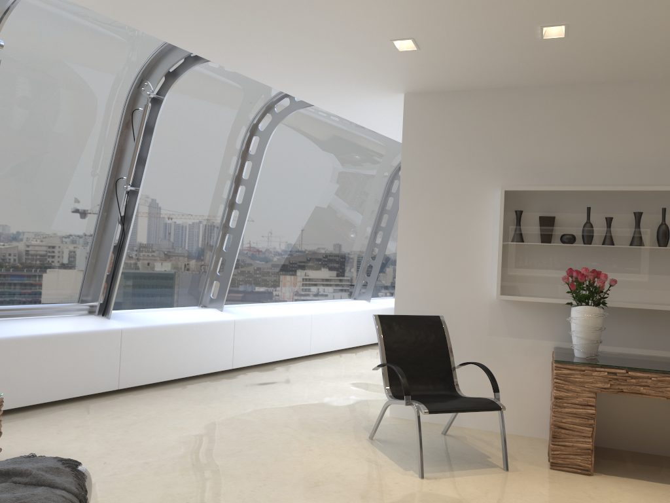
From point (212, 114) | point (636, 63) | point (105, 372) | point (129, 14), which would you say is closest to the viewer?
point (129, 14)

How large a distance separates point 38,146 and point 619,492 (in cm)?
505

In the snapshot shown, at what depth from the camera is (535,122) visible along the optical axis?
4831 millimetres

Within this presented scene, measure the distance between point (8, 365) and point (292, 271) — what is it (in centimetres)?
423

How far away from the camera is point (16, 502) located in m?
2.00

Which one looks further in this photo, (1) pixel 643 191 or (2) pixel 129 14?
(1) pixel 643 191

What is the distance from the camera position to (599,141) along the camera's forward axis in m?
4.66

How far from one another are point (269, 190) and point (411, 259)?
279 centimetres

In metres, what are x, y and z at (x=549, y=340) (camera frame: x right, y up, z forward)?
(1.75, -0.73, 4.74)

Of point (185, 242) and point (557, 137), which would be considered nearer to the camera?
point (557, 137)

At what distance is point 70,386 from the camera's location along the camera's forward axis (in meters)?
5.08

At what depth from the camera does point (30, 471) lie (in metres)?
2.18

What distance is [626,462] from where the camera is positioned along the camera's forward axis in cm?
423

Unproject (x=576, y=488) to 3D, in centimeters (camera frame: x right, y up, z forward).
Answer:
(152, -149, 366)

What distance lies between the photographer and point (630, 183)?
15.0 feet

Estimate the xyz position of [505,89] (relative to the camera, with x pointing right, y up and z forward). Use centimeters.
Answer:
(145, 138, 493)

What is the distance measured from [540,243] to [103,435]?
365 cm

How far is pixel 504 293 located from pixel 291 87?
8.45ft

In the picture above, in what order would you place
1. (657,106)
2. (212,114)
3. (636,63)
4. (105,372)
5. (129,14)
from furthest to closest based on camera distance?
(212,114) → (105,372) → (657,106) → (636,63) → (129,14)

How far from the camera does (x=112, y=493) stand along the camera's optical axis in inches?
128

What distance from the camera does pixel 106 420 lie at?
464 cm

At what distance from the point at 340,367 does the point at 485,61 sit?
445cm

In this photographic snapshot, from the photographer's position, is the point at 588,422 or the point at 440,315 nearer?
the point at 588,422
